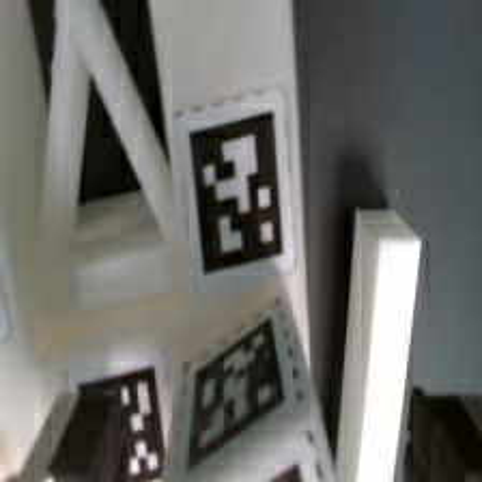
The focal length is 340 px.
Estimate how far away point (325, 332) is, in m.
0.201
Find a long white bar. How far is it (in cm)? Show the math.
Location: (386, 261)
Edge pixels: (348, 345), (408, 349)
Size in pixels = sqrt((408 - 348)^2 + (349 - 345)^2) = 60 px
True size: about 3.1 cm
Depth = focal length * true size / size in pixels = 340 * 3.1 / 60 = 17.6 cm
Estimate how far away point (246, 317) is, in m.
0.084
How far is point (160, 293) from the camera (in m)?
0.089
